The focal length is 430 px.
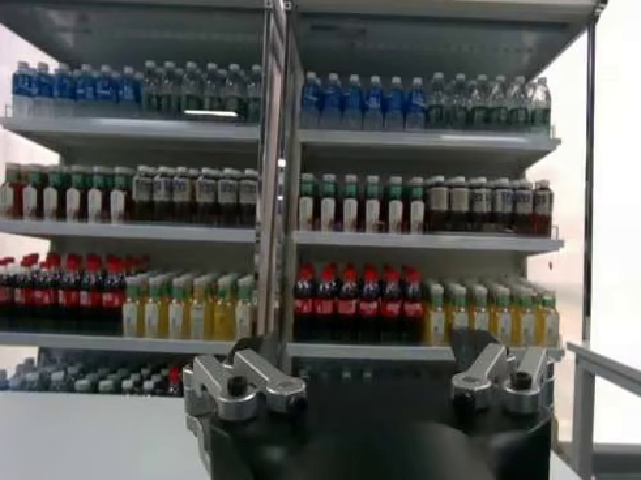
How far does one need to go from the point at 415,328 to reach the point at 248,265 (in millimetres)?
688

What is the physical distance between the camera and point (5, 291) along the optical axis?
1.434 metres

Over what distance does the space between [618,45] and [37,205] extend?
2451 mm

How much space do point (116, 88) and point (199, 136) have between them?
33.0 cm

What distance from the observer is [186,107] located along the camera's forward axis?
57.81 inches

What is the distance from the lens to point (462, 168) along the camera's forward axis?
5.357 ft

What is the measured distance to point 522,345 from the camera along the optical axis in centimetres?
131.6

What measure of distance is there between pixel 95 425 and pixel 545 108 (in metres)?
1.473

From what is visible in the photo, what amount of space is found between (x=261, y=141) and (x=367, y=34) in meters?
0.581

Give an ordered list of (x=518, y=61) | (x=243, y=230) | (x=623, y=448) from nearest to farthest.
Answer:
1. (x=243, y=230)
2. (x=518, y=61)
3. (x=623, y=448)

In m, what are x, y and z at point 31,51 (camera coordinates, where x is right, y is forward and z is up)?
(-1.325, 2.108, 0.869)

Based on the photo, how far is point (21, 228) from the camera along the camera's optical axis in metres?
1.443

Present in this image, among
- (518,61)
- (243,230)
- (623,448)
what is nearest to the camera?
(243,230)

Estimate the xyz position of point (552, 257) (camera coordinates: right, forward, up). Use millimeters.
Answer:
(925, 1649, -70)

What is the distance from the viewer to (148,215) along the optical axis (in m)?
1.454

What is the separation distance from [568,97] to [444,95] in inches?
28.11

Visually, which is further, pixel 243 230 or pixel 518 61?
pixel 518 61

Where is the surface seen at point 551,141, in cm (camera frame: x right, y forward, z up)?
(76.0, 136.5, 32.4)

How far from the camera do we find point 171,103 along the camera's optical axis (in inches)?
57.93

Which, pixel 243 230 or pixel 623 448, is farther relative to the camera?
pixel 623 448

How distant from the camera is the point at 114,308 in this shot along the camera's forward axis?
141.2cm

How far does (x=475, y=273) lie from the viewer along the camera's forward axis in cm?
165.4
